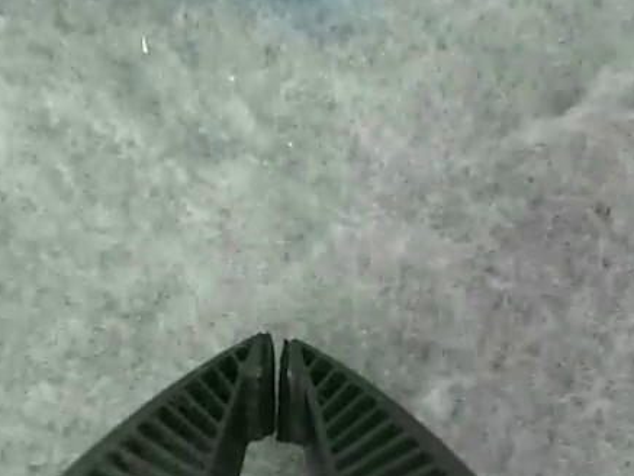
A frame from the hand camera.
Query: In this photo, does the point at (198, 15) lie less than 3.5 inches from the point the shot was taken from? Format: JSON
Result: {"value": false}
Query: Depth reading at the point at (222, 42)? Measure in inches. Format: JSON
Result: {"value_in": 5.5}
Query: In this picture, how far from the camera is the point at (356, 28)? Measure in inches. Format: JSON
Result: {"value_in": 5.7}
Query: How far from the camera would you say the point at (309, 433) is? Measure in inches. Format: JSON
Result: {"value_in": 4.3}
